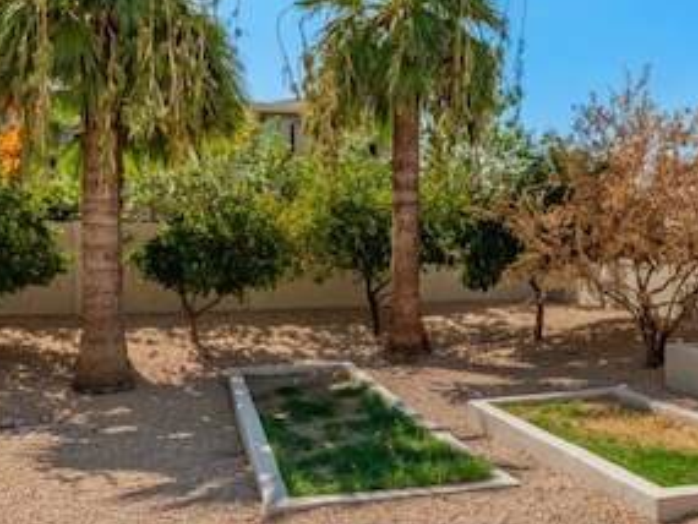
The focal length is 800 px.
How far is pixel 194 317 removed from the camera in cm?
1447

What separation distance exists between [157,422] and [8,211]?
497 centimetres

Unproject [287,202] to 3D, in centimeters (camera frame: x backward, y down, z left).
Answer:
(-1664, -125, 118)

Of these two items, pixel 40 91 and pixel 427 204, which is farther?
pixel 427 204

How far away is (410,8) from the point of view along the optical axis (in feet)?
38.0

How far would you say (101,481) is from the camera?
7.33 meters

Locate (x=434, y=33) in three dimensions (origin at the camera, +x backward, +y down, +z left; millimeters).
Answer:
(-11384, -3339, -1270)

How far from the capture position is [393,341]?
1310 cm

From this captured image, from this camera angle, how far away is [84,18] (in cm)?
1010

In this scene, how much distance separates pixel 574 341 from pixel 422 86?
5.83 m

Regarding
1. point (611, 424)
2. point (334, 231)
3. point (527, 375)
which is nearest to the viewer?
point (611, 424)

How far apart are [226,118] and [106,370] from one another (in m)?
3.79

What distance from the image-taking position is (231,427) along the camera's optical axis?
370 inches

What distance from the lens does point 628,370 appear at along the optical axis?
1162 cm

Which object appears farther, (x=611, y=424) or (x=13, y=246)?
(x=13, y=246)

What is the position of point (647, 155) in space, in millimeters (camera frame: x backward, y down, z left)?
(-10831, -1524, -4282)

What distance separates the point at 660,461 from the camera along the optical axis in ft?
21.2

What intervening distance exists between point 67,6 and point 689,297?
30.3 ft

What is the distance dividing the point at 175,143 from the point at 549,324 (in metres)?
8.79

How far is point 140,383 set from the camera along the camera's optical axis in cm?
1207

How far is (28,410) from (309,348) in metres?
5.27

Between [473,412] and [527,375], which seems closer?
[473,412]

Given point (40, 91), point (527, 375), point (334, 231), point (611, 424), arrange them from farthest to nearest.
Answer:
1. point (334, 231)
2. point (527, 375)
3. point (40, 91)
4. point (611, 424)
